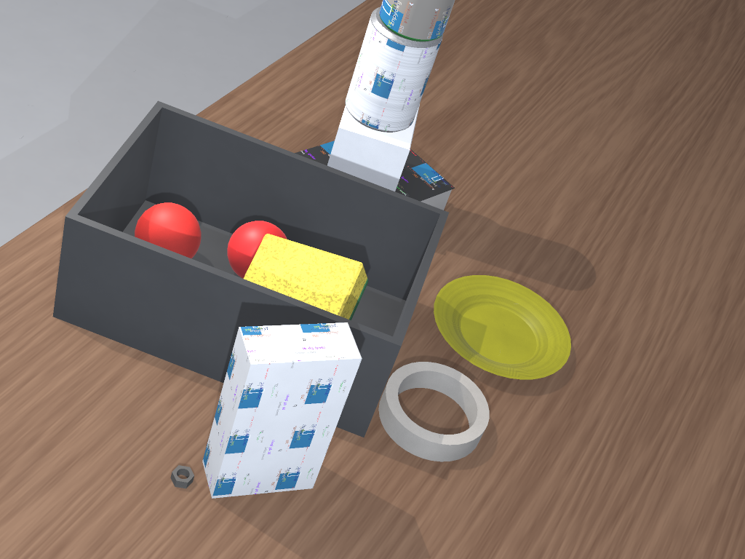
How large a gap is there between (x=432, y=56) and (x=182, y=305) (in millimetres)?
360

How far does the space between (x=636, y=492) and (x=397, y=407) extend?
24.0 centimetres

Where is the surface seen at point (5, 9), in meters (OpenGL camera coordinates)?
(-0.797, 0.585, -2.557)

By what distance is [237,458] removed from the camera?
933 millimetres

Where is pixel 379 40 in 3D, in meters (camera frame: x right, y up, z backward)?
(0.007, 0.232, -1.142)

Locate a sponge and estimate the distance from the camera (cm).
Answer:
(308, 275), 106.2 cm

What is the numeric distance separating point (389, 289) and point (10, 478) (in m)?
0.430

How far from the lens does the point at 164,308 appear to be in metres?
1.018

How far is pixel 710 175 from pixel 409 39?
58.5cm

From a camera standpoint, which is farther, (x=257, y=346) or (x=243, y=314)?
(x=243, y=314)

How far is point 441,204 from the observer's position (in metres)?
1.316

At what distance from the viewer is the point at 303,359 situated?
0.872m

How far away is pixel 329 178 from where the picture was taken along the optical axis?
3.707ft

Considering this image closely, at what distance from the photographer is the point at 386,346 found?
0.979m

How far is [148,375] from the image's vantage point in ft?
3.407

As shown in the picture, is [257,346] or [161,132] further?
[161,132]

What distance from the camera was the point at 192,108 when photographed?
247.7 centimetres

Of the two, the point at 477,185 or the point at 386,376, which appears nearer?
the point at 386,376
